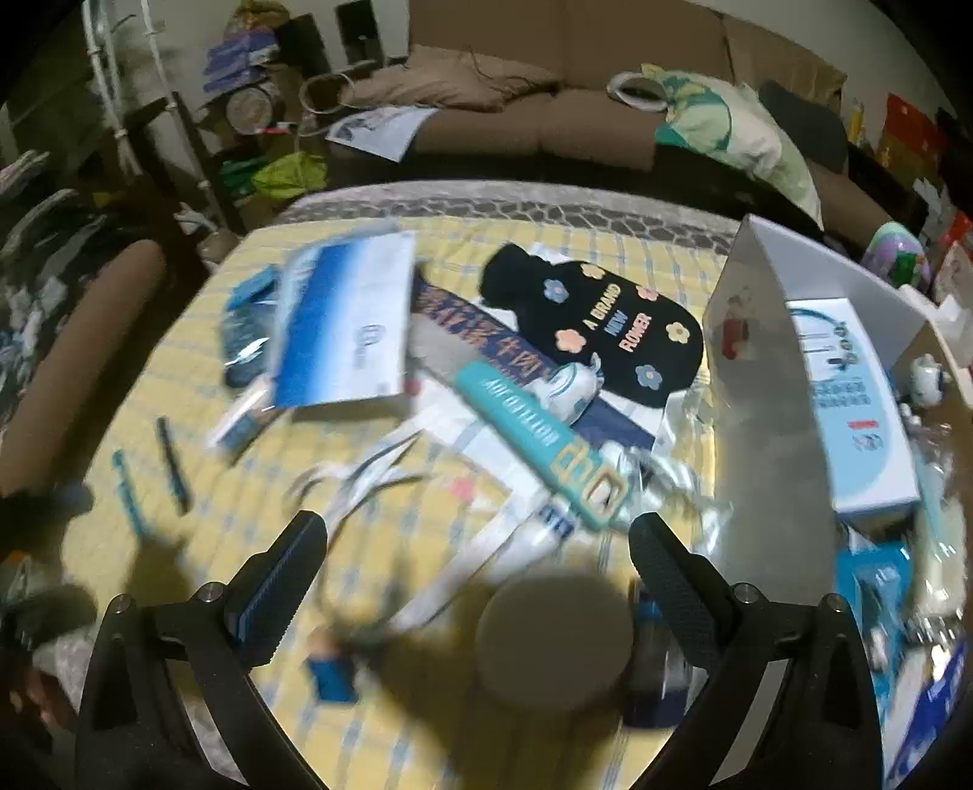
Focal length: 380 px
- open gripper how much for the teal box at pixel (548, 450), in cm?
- Roughly 3.1 centimeters
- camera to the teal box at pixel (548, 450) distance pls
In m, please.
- Roughly 0.197 meters
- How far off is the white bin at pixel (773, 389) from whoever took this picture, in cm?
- Roughly 14.4 centimeters
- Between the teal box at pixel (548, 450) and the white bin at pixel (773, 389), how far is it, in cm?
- Roughly 12.5 centimeters
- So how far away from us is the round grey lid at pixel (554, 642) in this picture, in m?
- Roughly 0.150 meters
